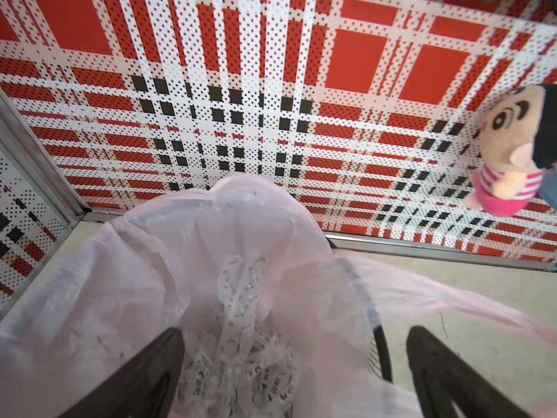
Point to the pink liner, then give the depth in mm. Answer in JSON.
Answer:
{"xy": [118, 271], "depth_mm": 188}

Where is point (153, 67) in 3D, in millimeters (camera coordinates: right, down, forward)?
(-176, -188, 343)

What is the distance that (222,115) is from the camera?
0.39m

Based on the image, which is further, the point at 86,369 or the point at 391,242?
the point at 391,242

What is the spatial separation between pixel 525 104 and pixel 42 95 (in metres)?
0.67

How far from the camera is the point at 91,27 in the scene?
0.32 metres

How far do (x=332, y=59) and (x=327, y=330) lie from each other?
1.030ft

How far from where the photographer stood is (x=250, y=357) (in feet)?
0.94

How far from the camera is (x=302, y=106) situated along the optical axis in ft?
1.21

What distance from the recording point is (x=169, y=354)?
0.303 feet

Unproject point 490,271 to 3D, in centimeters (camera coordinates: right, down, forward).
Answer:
(49.3, 13.5, 51.4)

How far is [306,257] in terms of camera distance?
0.20 meters

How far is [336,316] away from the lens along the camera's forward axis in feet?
0.57

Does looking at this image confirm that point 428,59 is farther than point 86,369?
Yes

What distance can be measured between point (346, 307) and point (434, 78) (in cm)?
33.6

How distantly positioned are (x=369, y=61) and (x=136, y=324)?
15.29 inches

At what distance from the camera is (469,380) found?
60 mm

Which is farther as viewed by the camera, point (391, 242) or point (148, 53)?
point (391, 242)
